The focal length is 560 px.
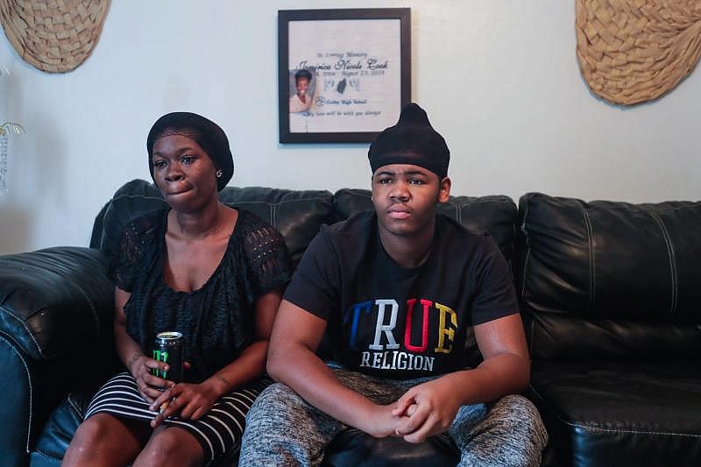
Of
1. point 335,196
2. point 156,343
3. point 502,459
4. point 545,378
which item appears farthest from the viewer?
point 335,196

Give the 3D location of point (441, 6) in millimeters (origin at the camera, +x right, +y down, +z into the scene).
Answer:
(328, -820, 2041)

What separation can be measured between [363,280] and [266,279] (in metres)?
0.25

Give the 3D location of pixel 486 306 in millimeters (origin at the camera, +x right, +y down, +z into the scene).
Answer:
(303, 162, 1255)

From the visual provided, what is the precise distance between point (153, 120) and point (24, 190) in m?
0.58

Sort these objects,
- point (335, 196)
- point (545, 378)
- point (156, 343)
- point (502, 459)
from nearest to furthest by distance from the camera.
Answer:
1. point (502, 459)
2. point (156, 343)
3. point (545, 378)
4. point (335, 196)

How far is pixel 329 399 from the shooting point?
1098 mm

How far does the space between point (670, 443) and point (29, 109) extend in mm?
2309

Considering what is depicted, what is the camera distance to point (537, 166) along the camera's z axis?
207 centimetres

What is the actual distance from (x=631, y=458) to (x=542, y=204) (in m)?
0.82

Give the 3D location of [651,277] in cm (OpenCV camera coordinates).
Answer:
(89, 13, 166)

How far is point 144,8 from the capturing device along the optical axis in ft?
6.88

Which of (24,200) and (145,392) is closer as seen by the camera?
(145,392)

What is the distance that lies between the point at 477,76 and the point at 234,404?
144cm

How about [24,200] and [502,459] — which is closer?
[502,459]

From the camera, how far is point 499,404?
1.13 metres

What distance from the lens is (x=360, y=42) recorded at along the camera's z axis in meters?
2.05

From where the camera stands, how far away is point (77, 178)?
2150 mm

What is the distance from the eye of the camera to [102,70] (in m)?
2.12

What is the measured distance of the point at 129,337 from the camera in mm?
1410

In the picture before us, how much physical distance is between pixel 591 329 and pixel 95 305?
1417mm

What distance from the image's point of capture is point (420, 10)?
2.05 metres

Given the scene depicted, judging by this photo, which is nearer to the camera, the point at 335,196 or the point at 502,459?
the point at 502,459
